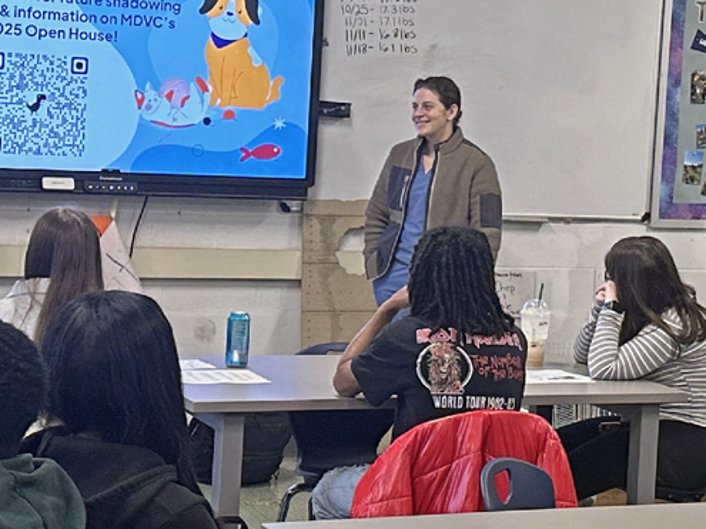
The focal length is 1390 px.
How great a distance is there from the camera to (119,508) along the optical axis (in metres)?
1.82

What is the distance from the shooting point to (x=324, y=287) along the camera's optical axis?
6.00 meters

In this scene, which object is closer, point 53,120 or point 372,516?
point 372,516

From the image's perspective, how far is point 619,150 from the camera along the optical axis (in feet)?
21.1

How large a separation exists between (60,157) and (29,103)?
243mm

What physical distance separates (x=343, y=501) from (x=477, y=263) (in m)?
0.70

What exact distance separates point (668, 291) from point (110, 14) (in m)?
2.58

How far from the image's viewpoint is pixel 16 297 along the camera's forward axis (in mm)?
3498

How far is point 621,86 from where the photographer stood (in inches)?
252

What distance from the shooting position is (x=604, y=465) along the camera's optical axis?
414 centimetres

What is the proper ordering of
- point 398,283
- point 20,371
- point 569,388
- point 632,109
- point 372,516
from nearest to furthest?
point 20,371, point 372,516, point 569,388, point 398,283, point 632,109

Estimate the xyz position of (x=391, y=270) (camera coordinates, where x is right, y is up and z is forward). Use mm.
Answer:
(144, -22, 5217)

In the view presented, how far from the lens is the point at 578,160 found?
6.37 m

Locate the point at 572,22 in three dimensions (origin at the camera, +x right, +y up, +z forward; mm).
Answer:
(982, 1085, 6292)

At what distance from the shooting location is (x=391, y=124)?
19.8 feet

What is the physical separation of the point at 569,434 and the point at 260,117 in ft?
7.24

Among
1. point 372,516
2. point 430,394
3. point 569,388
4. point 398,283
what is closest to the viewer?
point 372,516

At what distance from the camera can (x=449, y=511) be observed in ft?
9.19

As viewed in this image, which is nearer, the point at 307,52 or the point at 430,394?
the point at 430,394

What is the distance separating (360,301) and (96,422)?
13.8 ft

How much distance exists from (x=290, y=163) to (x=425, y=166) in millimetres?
892

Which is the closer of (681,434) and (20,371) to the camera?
(20,371)

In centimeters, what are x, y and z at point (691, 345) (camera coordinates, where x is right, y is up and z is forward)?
(101, -24, 418)
